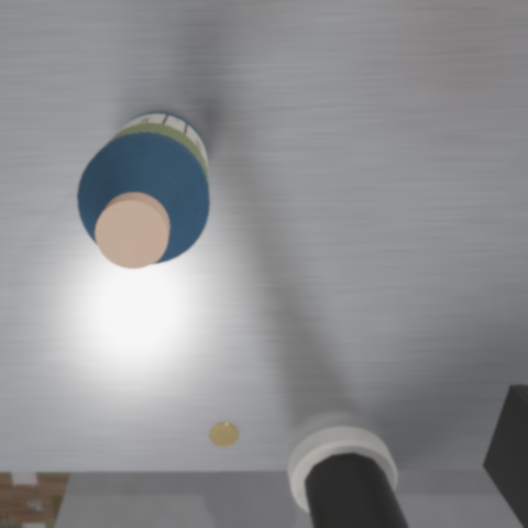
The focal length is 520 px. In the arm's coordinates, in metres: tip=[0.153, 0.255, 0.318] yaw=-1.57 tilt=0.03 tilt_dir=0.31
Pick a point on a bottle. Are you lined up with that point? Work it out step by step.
Bottle: at (146, 190)
Where the gripper would land: (210, 159)
Offset right in the picture ≈ -0.031 m
Offset up in the picture ≈ 0.012 m (measured parallel to the ground, though from here the point appears below the landing spot)
Picture right, in the arm's axes = (cos(yaw), sin(yaw)) = (cos(-1.57), sin(-1.57)) = (0.001, -1.000)
Picture up, in the arm's axes = (-sin(yaw), cos(yaw)) = (1.000, 0.001)
Move = offset right × picture right + offset up × picture up = -0.031 × (0.001, -1.000) + 0.012 × (1.000, 0.001) = (0.012, 0.031) m
Target = tip + move = (0.153, 0.255) + (0.012, 0.031) = (0.165, 0.286) m
Distance to move = √(0.012² + 0.031²) = 0.033 m
Lined up (within 0.02 m)? 0.033 ≥ 0.02, so no
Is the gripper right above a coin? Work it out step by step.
Coin: at (223, 435)
Where the gripper would land: (210, 159)
Offset right in the picture ≈ 0.020 m
Offset up in the picture ≈ -0.235 m
Picture right, in the arm's axes = (cos(yaw), sin(yaw)) = (cos(-1.57), sin(-1.57)) = (0.001, -1.000)
Picture up, in the arm's axes = (-sin(yaw), cos(yaw)) = (1.000, 0.001)
Move = offset right × picture right + offset up × picture up = 0.020 × (0.001, -1.000) + (-0.235) × (1.000, 0.001) = (-0.235, -0.020) m
Target = tip + move = (0.153, 0.255) + (-0.235, -0.020) = (-0.082, 0.235) m
Distance to move = √((-0.235)² + (-0.020)²) = 0.236 m
Lined up (within 0.02 m)? 0.236 ≥ 0.02, so no
